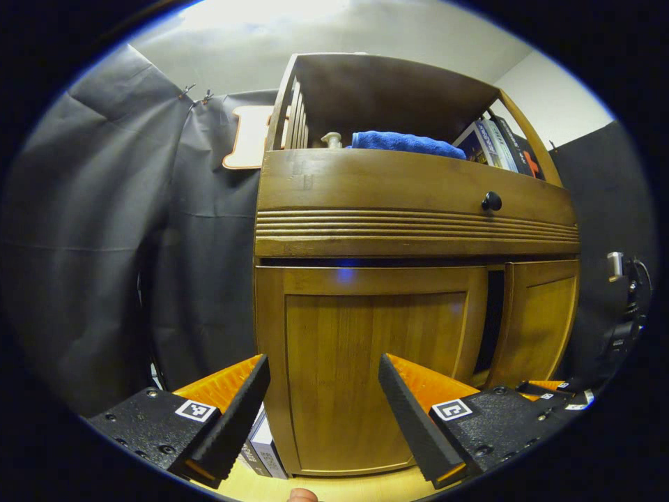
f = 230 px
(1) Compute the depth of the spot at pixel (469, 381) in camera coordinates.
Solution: approx. 0.222 meters
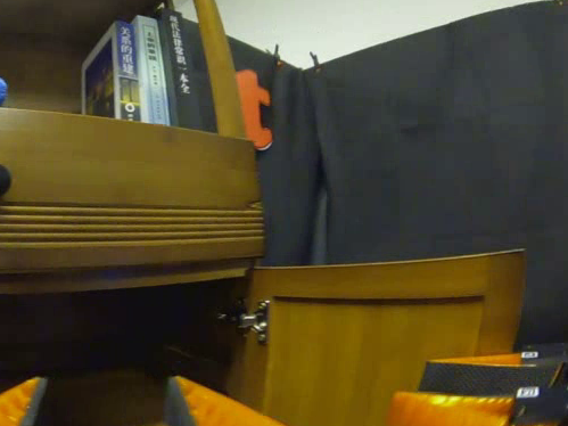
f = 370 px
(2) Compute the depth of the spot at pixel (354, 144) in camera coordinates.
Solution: approx. 1.139 meters
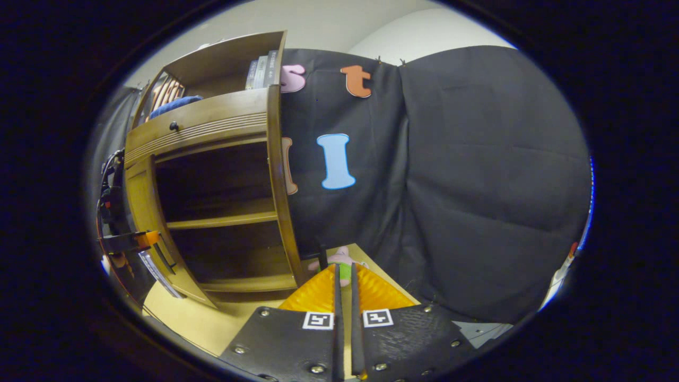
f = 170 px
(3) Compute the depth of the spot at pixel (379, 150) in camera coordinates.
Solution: approx. 0.855 meters
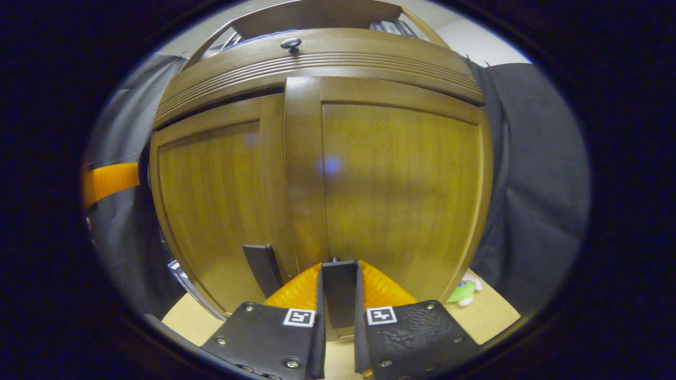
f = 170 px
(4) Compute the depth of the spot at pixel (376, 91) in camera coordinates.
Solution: approx. 0.122 meters
